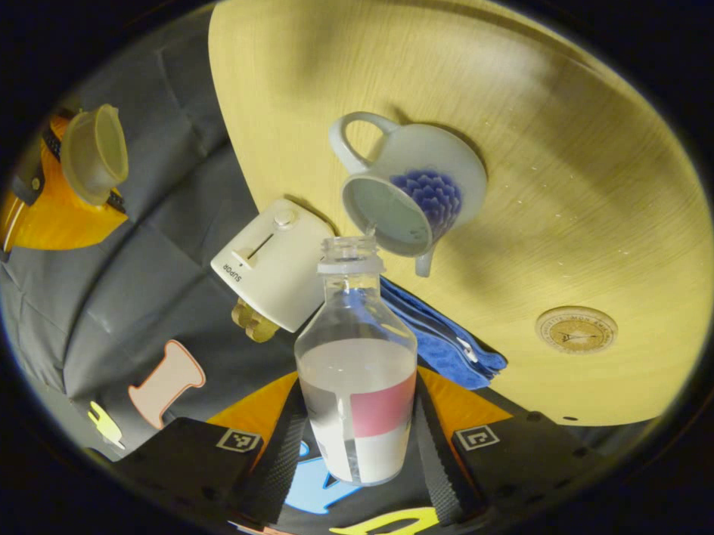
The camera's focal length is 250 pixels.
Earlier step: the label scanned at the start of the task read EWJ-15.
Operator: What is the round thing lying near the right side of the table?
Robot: A tan, coaster-like disc
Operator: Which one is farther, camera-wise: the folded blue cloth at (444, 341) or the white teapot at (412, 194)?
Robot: The folded blue cloth.
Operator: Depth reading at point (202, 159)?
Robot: 16.0 inches.
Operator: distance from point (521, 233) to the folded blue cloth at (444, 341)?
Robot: 9.7 inches.
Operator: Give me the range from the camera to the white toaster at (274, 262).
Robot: 11.4 inches.
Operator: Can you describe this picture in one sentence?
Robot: A gripper holds an open clear bottle near a white vessel with a blue flower design, with a white toaster and other items on and around a light wooden table.
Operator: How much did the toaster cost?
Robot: The photo doesn't show what the toaster cost.
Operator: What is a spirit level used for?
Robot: It is used to check whether a surface is perfectly horizontal or vertical.
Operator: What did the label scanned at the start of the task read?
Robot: EWJ-15
